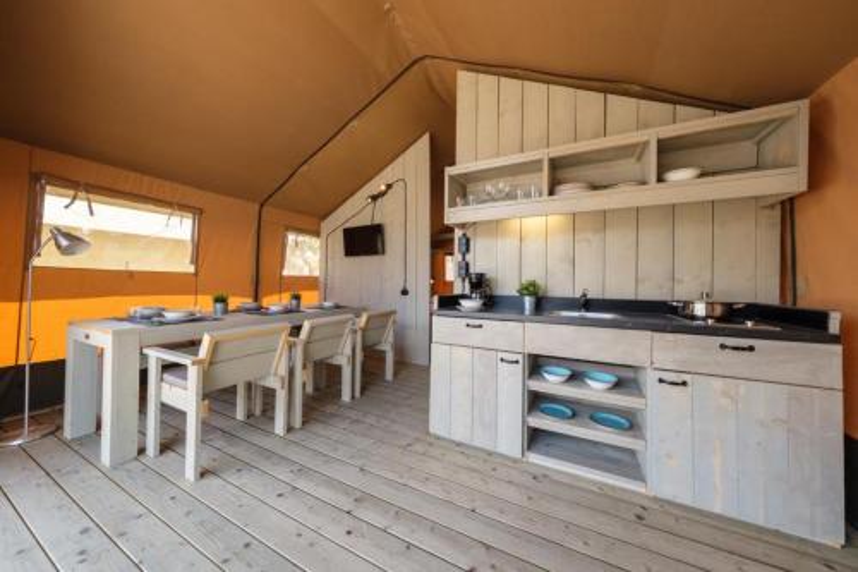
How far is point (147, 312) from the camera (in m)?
2.178
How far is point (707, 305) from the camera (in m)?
1.675
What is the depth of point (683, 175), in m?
1.758
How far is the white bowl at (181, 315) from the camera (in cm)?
227.7
